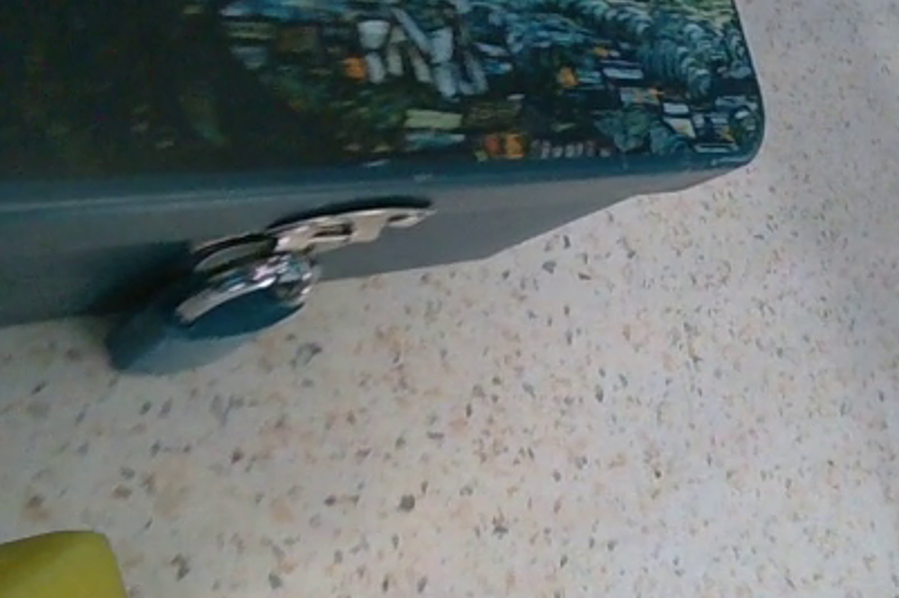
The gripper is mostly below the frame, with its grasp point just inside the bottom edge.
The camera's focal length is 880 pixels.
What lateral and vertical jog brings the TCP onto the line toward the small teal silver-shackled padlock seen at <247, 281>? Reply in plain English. To face the small teal silver-shackled padlock seen at <247, 281> head-on, the hand should translate 4 centimetres to the left and 2 centimetres up.
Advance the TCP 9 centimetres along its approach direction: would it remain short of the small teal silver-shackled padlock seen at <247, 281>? no
